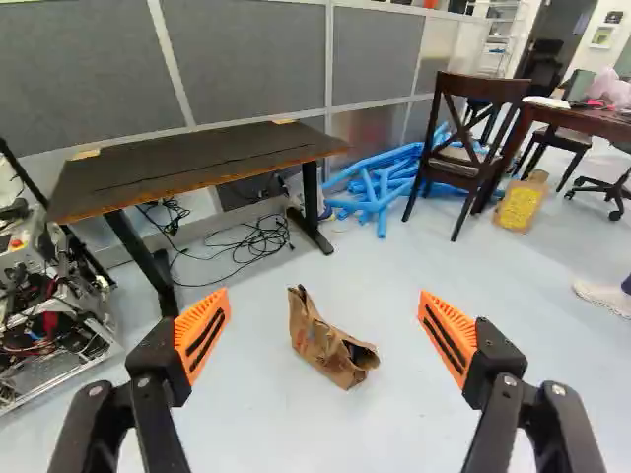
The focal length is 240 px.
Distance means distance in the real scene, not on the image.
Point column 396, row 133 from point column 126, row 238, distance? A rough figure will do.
2.1 m
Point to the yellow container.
column 521, row 206
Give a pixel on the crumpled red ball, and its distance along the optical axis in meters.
Crumpled red ball not found
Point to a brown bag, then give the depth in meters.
column 316, row 345, 0.9 m
